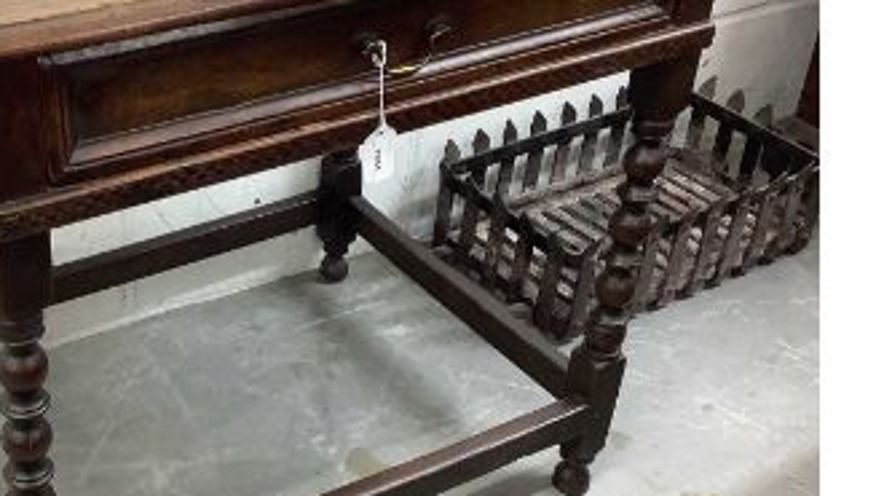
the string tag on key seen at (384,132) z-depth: 1.68 metres.
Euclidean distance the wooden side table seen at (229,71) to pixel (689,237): 1.05 metres.
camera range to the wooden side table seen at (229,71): 1.59 metres.
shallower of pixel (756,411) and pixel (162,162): Pixel (162,162).
